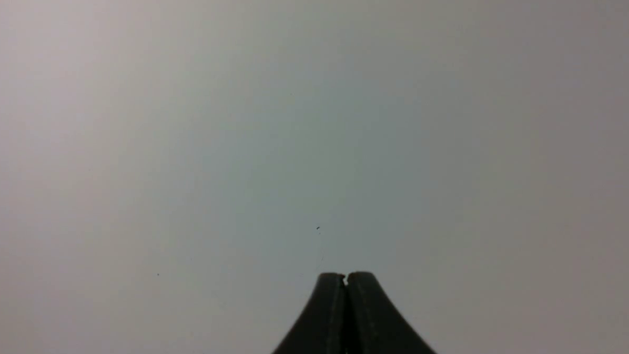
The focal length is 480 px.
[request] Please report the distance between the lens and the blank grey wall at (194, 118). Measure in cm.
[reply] Somewhere near 33.3cm.
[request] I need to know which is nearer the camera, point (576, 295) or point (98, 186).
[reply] The closer one is point (576, 295).
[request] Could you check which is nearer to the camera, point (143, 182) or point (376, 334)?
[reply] Going with point (376, 334).
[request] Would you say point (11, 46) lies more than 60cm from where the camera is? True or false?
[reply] False
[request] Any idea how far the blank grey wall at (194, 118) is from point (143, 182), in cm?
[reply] Looks like 5.7cm.
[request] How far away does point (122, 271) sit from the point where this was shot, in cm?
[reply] It's roughly 34.0cm from the lens.
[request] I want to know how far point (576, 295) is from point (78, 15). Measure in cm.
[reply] Somewhere around 38.4cm.
